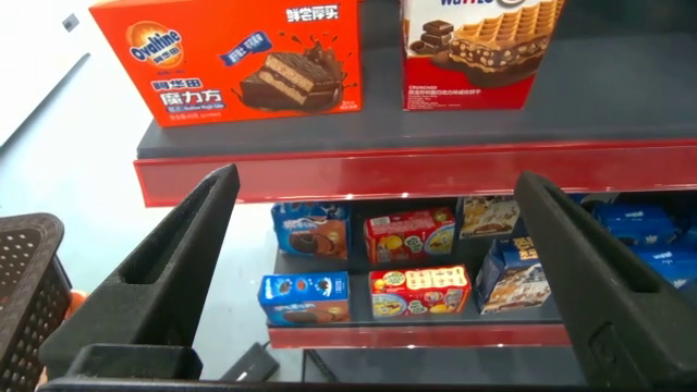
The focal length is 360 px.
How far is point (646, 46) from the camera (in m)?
0.332
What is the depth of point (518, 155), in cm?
26.0
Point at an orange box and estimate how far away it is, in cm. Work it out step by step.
Position in the image: (228, 60)
Edges: (122, 63), (358, 63)
Span in the image = 358 - 122 = 236 px
Real span ≈ 16.4 cm
Distance = focal length · real span / span in the image = 360 · 16.4 / 236 = 25.0 cm
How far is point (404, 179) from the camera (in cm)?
27.3
